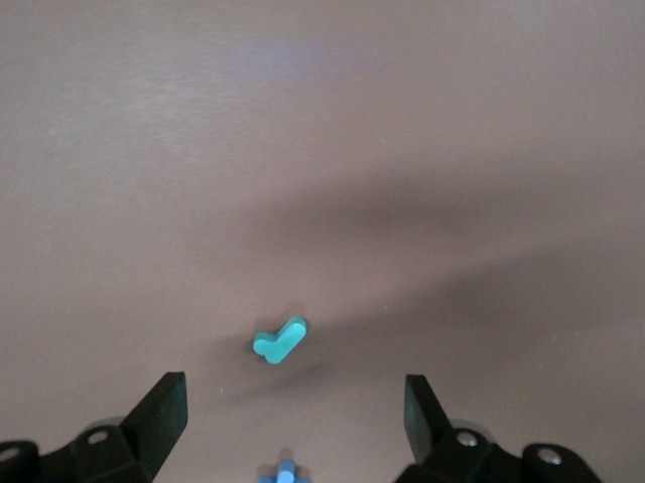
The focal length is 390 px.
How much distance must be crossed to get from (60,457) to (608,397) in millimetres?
254

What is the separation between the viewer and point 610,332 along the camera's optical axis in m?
0.205

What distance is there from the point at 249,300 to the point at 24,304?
0.356 feet

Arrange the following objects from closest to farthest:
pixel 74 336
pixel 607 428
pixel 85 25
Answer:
pixel 85 25, pixel 74 336, pixel 607 428

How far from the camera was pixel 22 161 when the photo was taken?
6.81 inches

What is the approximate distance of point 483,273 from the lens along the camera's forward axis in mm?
194

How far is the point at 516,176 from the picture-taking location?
0.606 feet

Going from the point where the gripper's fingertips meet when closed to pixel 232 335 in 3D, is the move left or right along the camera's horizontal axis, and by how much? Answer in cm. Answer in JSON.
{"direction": "left", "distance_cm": 3.6}

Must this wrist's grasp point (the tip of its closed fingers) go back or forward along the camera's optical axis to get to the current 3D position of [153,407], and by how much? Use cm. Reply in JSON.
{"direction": "back", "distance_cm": 4.1}

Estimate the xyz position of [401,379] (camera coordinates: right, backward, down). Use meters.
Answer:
(0.040, -0.205, 0.072)

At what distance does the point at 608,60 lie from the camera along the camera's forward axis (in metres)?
0.175

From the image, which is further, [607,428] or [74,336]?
[607,428]

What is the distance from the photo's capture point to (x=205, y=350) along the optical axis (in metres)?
0.197

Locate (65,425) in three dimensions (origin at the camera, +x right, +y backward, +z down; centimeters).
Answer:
(-13.6, -20.2, 9.5)

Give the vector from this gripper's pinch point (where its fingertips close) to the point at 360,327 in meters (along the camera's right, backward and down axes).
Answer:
(0.029, -0.034, -0.017)

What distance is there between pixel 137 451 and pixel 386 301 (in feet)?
0.404

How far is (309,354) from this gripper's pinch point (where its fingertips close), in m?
0.036

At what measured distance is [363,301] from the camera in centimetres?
19.5

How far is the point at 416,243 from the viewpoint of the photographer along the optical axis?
0.622ft

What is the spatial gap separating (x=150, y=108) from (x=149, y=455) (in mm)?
137

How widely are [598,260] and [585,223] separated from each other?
0.069ft

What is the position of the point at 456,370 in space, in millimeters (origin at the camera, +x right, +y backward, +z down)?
(69, -205, 68)

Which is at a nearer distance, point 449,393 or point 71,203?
point 71,203

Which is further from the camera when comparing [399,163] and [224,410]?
[224,410]

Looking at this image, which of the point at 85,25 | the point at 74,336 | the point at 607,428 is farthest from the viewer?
the point at 607,428

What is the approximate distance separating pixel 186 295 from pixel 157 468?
3.23 inches

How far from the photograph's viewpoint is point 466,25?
6.68 inches
